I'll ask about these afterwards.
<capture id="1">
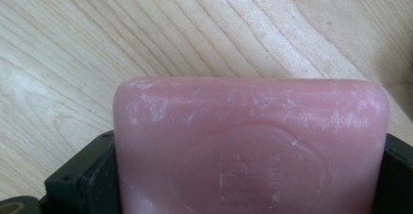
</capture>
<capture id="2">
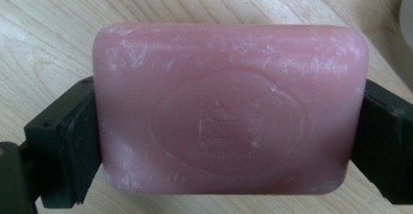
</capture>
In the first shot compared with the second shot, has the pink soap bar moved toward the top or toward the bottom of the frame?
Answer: Toward the bottom.
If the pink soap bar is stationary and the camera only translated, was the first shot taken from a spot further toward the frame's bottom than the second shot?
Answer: No.
